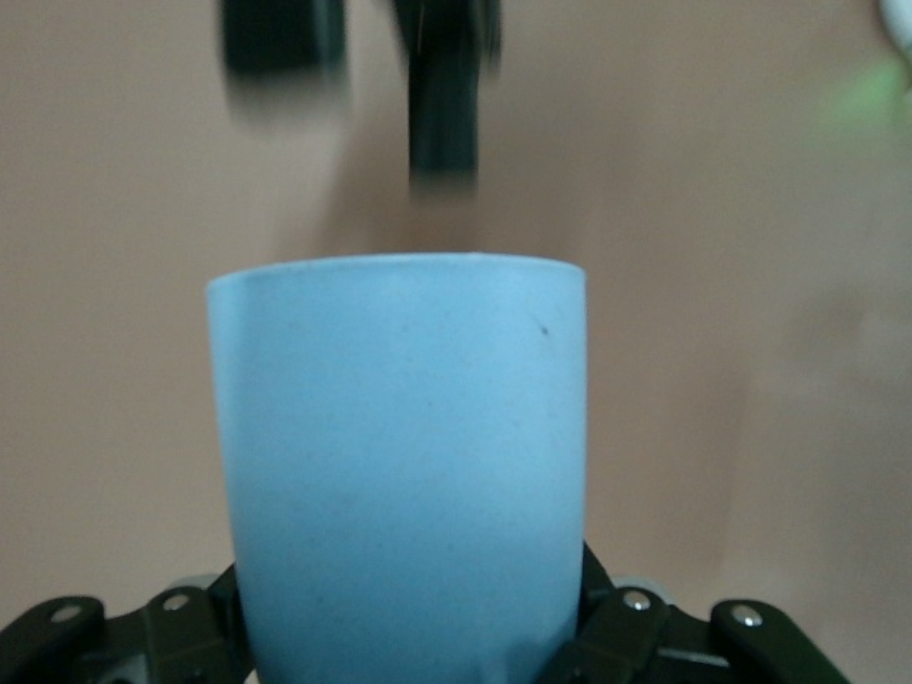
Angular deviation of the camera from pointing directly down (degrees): 10 deg
